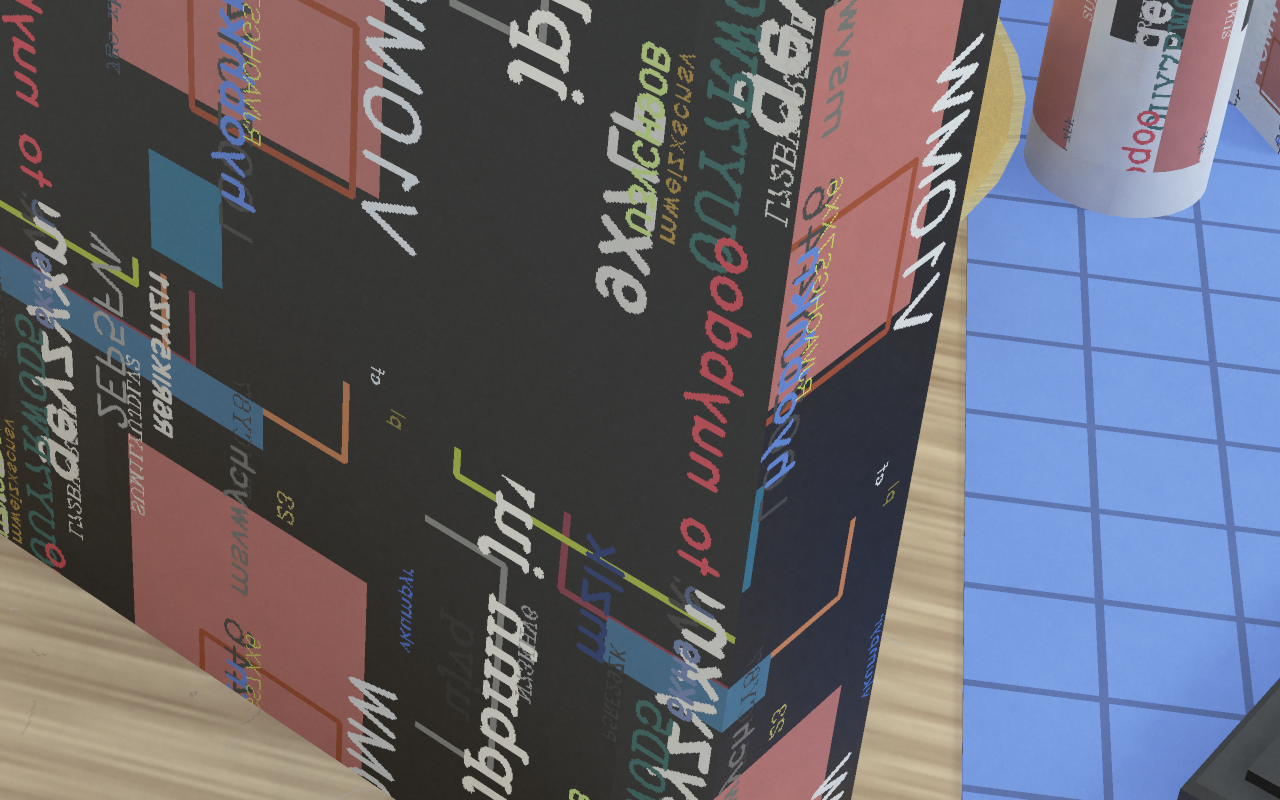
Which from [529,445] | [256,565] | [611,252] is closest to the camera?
[611,252]

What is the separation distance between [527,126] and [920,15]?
68 millimetres

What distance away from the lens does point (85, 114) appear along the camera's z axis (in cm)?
53.2

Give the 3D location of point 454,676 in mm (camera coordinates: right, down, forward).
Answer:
(-36, 53, 540)

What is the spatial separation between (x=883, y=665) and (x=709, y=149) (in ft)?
0.702

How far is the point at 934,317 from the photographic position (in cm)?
48.8

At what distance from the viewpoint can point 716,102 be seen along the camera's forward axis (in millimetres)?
426

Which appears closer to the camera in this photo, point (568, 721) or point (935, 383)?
point (568, 721)

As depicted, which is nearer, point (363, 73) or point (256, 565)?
point (363, 73)

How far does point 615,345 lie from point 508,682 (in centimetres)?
9.1

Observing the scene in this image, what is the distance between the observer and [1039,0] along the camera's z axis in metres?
0.852

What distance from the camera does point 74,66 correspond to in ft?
1.729

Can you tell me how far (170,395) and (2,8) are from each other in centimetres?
8.2

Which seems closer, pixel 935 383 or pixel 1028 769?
pixel 1028 769

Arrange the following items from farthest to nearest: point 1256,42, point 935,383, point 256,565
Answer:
1. point 1256,42
2. point 935,383
3. point 256,565

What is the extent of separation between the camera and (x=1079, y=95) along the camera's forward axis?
29.45 inches

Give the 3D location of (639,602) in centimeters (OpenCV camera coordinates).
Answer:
(0.0, 3.6, 49.3)

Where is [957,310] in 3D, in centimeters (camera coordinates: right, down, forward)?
(8.2, -2.3, 72.4)

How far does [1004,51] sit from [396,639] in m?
0.279

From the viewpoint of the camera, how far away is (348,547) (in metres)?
0.542

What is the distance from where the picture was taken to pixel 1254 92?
2.627ft

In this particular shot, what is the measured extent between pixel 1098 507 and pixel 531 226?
24.2 cm

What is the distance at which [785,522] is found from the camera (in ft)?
1.563
